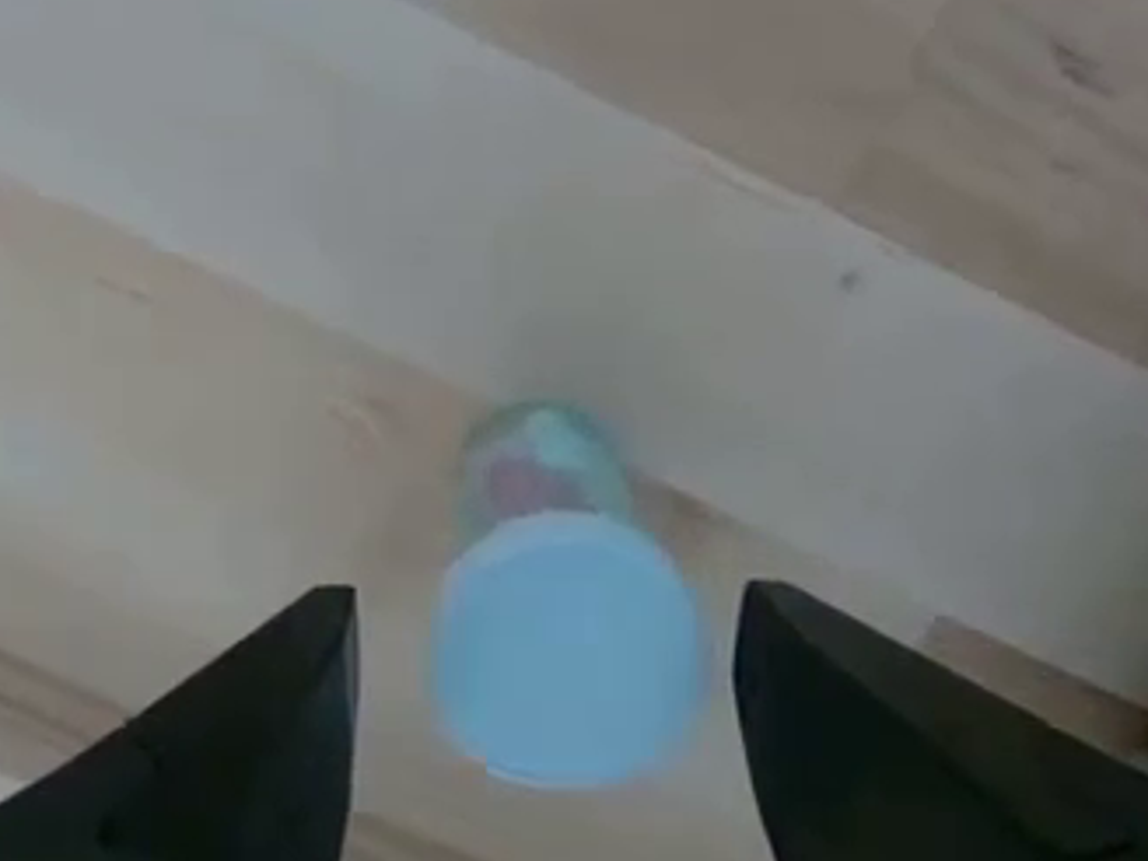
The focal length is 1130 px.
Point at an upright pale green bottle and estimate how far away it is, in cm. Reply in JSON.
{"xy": [561, 638], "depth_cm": 10.3}
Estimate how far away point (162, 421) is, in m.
0.163
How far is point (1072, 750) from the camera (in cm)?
7.1
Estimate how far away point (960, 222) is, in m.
0.153
